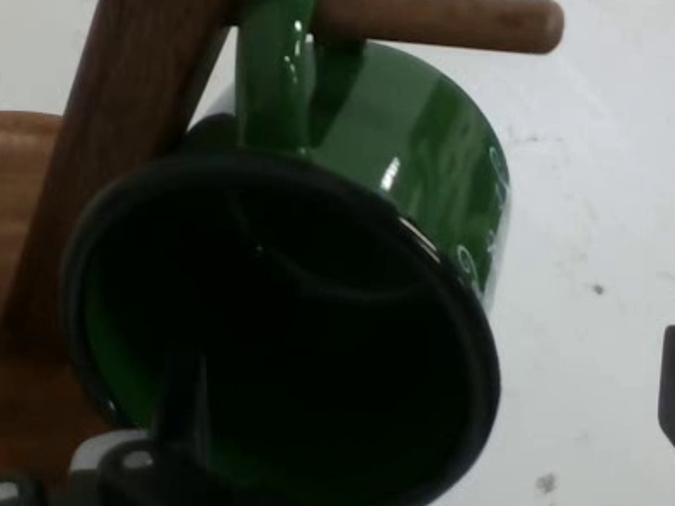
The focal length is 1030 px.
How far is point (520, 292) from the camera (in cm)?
40.2
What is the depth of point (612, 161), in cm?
47.7
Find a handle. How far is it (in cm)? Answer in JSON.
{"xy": [273, 77], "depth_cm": 18.7}
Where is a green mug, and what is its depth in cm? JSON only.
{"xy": [312, 246], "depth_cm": 25.4}
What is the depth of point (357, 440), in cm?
22.9
